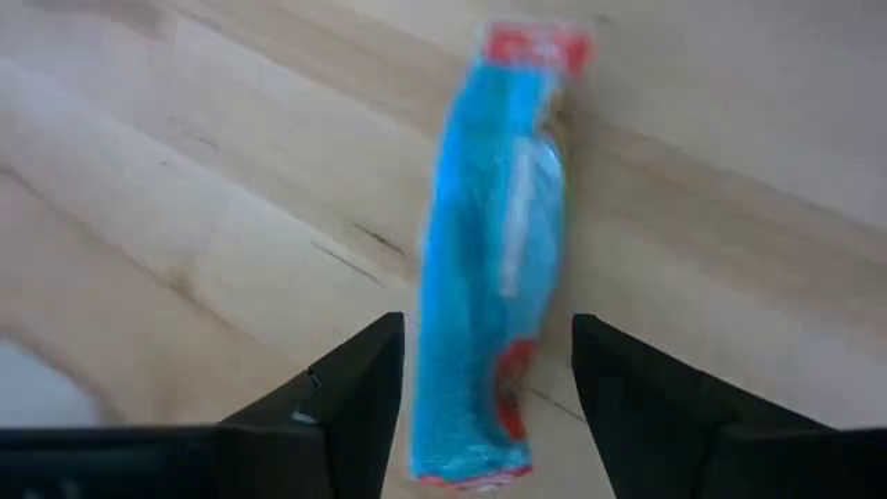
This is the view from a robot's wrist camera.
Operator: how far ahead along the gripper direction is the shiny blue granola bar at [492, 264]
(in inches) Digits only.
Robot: 0.5
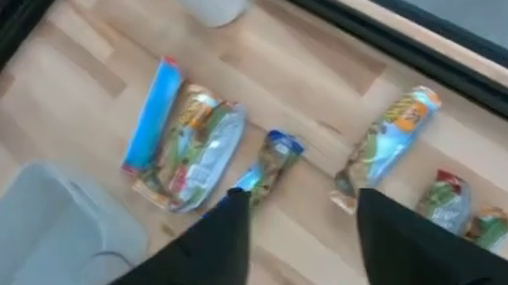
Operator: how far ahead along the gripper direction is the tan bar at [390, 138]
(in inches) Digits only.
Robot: 9.5
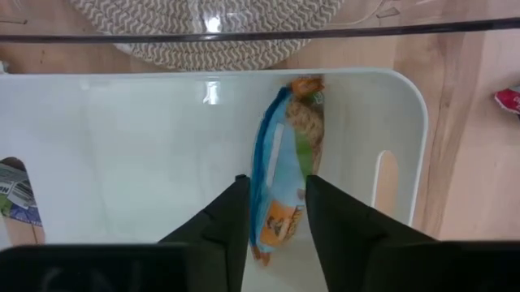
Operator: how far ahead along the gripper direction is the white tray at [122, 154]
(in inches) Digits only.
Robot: 2.9
